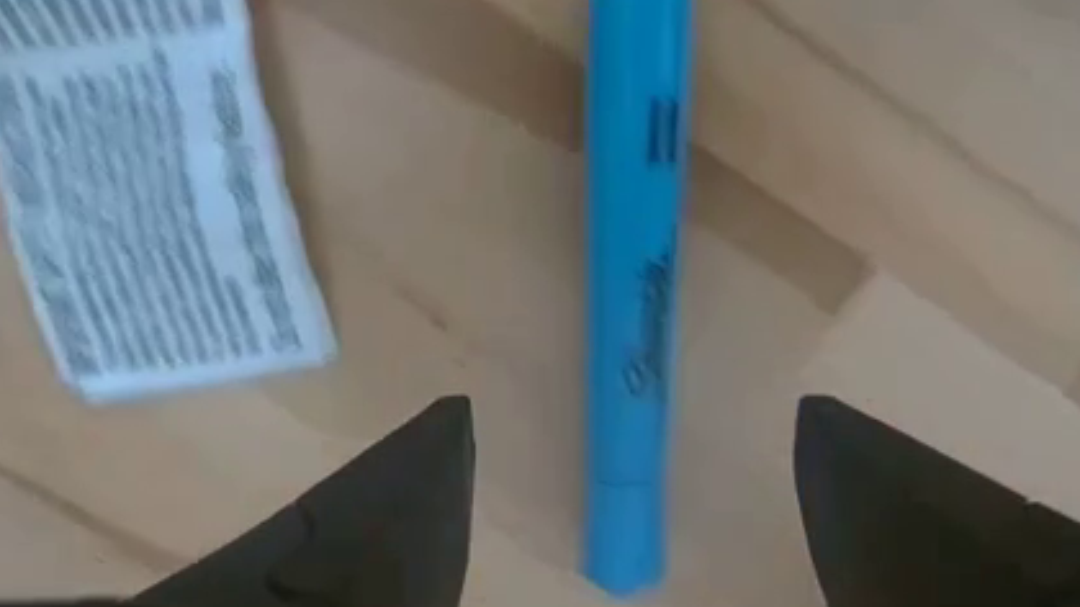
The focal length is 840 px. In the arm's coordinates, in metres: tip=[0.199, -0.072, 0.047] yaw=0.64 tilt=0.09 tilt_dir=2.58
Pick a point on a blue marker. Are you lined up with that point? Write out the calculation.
Blue marker: at (636, 284)
Where the gripper would land: (627, 325)
Offset right in the image: about 0.002 m
Offset up in the image: about 0.007 m
Image right, in the arm's axes = (cos(yaw), sin(yaw)) = (cos(0.64), sin(0.64)) = (0.802, 0.597)
Image up, in the arm's axes = (-sin(yaw), cos(yaw)) = (-0.597, 0.802)
Move = offset right * image right + offset up * image up = 0.002 * (0.802, 0.597) + 0.007 * (-0.597, 0.802) = (-0.003, 0.007) m
Target = tip + move = (0.199, -0.072) + (-0.003, 0.007) = (0.196, -0.065) m
Distance to move = sqrt((-0.003)^2 + 0.007^2) = 0.008 m
Lined up (within 0.02 m)? 0.008 < 0.02, so yes
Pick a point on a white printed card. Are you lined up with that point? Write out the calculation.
White printed card: at (145, 145)
Where the gripper would land: (627, 325)
Offset right in the image: about -0.088 m
Offset up in the image: about 0.032 m
Image right, in the arm's axes = (cos(yaw), sin(yaw)) = (cos(0.64), sin(0.64)) = (0.802, 0.597)
Image up, in the arm's axes = (-sin(yaw), cos(yaw)) = (-0.597, 0.802)
Move = offset right * image right + offset up * image up = -0.088 * (0.802, 0.597) + 0.032 * (-0.597, 0.802) = (-0.090, -0.027) m
Target = tip + move = (0.199, -0.072) + (-0.090, -0.027) = (0.109, -0.099) m
Distance to move = sqrt((-0.090)^2 + (-0.027)^2) = 0.094 m
Lined up (within 0.02 m)? 0.094 >= 0.02, so no
